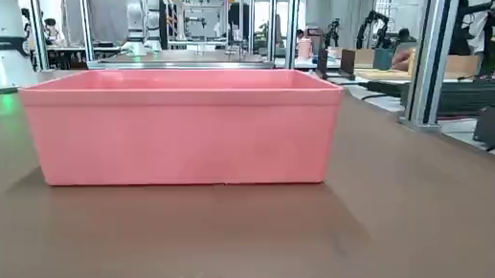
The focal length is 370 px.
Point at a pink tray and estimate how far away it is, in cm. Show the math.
Pixel: (121, 126)
Endpoints: (31, 128), (334, 125)
Apparent size = sqrt((334 - 31)**2 + (128 - 125)**2) = 303 px
True size ~ 30.1 cm
Depth = focal length * true size / apparent size = 370 * 30.1 / 303 = 36.8 cm
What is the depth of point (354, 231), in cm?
30.2
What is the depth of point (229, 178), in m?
0.392
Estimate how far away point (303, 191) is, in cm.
38.3
